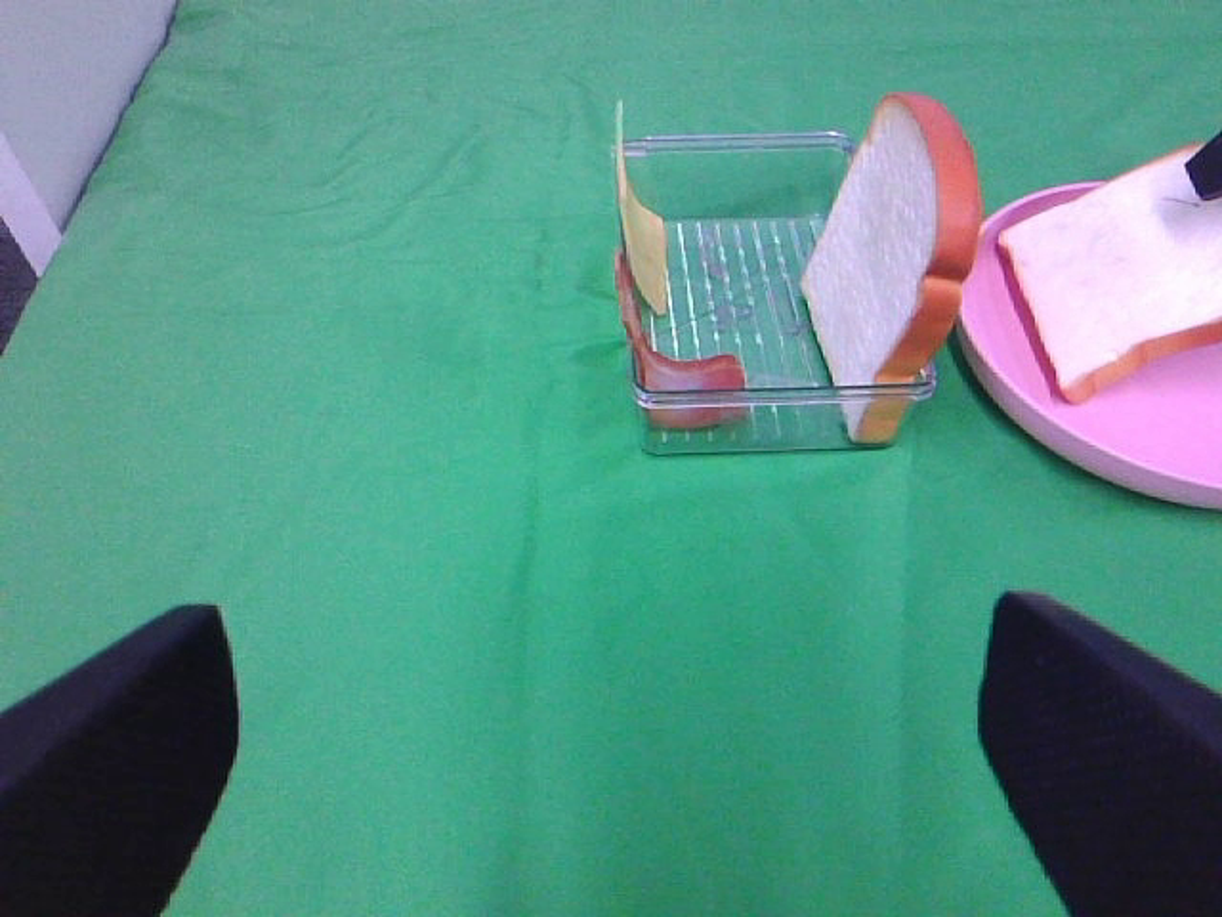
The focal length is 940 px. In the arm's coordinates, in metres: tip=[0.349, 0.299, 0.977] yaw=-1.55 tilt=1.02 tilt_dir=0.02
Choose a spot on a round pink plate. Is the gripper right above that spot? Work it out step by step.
Round pink plate: pixel (1148, 434)
Where the gripper would land: below the image
Error right in the image ≈ 0.262 m
Error up in the image ≈ 0.220 m
Image right, in the arm's axes = (cos(yaw), sin(yaw)) = (cos(-1.55), sin(-1.55)) = (0.021, -1.000)
Image up, in the arm's axes = (-sin(yaw), cos(yaw)) = (1.000, 0.021)
Move = error right * image right + error up * image up = 0.262 * (0.021, -1.000) + 0.220 * (1.000, 0.021) = (0.226, -0.257) m
Goal = tip + move = (0.349, 0.299) + (0.226, -0.257) = (0.575, 0.042) m
Length of the move = sqrt(0.226^2 + (-0.257)^2) = 0.342 m
Lined up (within 0.02 m)? 0.342 >= 0.02, so no
